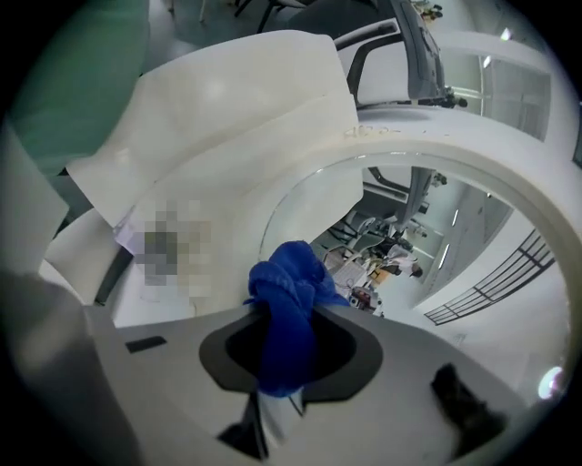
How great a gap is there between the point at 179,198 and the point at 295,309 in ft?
1.05

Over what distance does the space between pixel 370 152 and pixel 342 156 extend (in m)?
0.07

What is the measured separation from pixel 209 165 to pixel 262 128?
5.96 inches

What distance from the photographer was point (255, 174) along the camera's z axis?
319 mm

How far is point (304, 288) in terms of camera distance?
0.312ft

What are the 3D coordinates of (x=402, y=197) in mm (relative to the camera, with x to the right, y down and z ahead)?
(677, -226, 704)

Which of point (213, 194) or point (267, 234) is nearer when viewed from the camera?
point (267, 234)

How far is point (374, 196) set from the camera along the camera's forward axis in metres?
0.88

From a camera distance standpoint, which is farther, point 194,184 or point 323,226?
point 323,226

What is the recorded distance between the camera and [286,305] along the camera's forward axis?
8.4 cm

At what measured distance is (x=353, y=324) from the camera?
6.5 centimetres

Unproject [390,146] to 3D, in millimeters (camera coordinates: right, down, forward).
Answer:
(215, -193, 235)

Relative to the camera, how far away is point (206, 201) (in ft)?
0.92

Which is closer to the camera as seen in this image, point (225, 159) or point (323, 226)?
point (225, 159)

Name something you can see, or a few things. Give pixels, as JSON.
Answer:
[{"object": "blue cloth", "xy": [292, 282]}]

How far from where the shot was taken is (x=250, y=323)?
6.8cm

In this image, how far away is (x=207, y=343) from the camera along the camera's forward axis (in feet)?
0.15

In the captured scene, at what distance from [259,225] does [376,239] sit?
1.90 metres
